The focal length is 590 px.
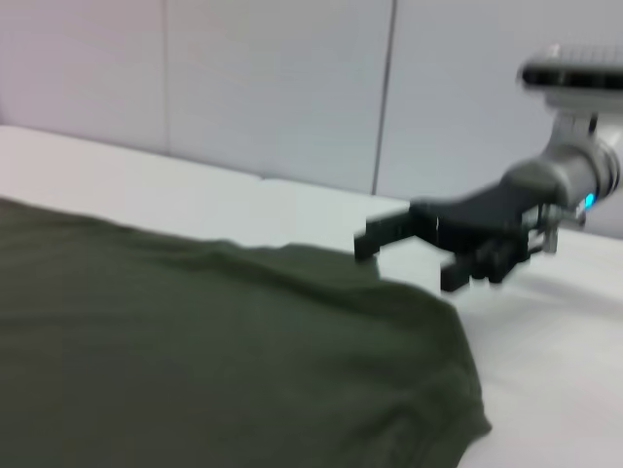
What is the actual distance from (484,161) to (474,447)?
0.514 metres

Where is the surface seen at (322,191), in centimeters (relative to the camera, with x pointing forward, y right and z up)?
(89.3, 2.6, 7.0)

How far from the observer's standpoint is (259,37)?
874mm

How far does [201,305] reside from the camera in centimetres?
52.1

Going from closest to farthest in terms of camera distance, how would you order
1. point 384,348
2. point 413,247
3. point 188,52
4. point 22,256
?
point 384,348, point 22,256, point 413,247, point 188,52

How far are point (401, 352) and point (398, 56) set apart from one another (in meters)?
0.481

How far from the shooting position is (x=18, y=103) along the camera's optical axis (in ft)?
3.585

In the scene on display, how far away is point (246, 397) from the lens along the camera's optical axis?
404 millimetres

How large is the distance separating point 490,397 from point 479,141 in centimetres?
46.1

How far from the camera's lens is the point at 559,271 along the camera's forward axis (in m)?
0.666

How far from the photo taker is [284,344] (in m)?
0.468

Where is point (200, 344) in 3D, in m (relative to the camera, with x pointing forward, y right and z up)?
(0.461, -0.082, -0.083)

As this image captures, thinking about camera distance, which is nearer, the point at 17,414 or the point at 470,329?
the point at 17,414

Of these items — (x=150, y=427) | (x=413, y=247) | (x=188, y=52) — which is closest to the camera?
(x=150, y=427)

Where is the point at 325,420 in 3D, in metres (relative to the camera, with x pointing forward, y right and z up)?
(0.385, 0.013, -0.118)

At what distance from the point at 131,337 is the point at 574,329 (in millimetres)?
386

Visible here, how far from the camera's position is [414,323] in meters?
0.509

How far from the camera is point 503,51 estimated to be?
760mm

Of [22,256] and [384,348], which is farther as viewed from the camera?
[22,256]

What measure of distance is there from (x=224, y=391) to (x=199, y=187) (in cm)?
50.0

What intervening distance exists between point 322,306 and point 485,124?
16.15 inches

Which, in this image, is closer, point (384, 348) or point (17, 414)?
point (17, 414)

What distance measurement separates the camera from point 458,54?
780 mm
